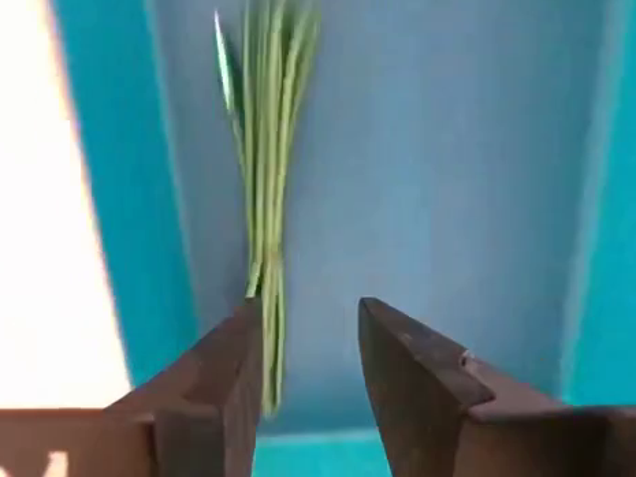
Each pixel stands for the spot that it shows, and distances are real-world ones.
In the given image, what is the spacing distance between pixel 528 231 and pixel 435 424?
16.2 cm

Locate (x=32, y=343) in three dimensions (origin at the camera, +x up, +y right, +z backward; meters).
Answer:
(-0.051, -0.138, -0.201)

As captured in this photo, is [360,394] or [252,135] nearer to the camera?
[252,135]

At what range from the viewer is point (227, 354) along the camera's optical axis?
0.072m

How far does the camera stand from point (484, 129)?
7.58 inches

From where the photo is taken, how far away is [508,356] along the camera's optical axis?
0.754ft

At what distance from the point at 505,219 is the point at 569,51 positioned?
7.1 centimetres

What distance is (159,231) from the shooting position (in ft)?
0.564

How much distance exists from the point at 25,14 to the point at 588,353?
0.963 ft

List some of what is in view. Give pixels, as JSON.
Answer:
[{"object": "green USB-C cable", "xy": [271, 194]}]

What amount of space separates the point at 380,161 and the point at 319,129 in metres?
0.030

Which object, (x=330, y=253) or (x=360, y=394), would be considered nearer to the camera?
(x=330, y=253)

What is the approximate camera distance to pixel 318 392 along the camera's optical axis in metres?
0.227

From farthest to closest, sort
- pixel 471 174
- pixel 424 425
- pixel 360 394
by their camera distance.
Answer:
pixel 360 394 > pixel 471 174 > pixel 424 425

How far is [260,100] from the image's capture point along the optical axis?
17.6cm

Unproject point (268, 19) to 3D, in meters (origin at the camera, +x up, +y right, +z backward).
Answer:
(0.084, -0.019, -0.169)

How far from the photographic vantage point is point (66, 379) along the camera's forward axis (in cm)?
20.9

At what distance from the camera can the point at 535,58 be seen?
18.5 centimetres
